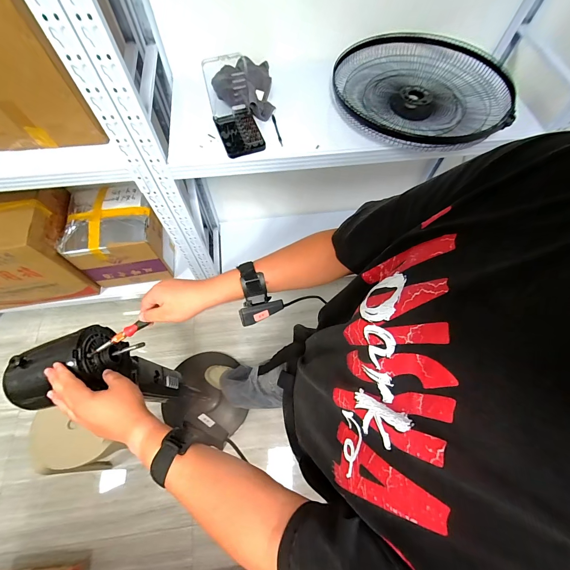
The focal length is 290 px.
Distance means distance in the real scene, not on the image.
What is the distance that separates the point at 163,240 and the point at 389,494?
135.9 cm

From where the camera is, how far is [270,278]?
455mm

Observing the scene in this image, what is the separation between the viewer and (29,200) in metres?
1.115

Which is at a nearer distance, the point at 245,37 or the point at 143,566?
the point at 245,37

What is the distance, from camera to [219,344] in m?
1.496

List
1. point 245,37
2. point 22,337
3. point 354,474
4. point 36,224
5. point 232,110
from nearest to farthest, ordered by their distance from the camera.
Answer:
point 354,474
point 232,110
point 245,37
point 36,224
point 22,337

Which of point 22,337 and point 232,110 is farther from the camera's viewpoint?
point 22,337

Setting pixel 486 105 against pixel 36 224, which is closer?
pixel 486 105

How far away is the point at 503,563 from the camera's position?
160 millimetres

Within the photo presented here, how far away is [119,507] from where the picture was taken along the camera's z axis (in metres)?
1.239

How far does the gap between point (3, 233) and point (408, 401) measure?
53.96 inches

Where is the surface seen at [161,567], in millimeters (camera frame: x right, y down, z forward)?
(-475, 1085, 1117)

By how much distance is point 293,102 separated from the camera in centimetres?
94.3

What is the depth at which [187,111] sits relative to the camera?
0.852m

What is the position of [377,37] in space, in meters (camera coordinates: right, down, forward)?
(0.295, -0.791, 0.930)

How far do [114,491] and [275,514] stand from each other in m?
1.384

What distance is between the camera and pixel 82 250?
3.831ft

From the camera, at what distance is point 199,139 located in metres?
0.808

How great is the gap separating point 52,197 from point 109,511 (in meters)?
1.333

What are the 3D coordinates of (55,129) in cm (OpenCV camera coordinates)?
(-57.7, -39.3, 73.2)

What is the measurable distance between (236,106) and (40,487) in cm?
169.1

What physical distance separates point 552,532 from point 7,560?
72.84 inches

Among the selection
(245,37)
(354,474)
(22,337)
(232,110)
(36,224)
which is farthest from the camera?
(22,337)
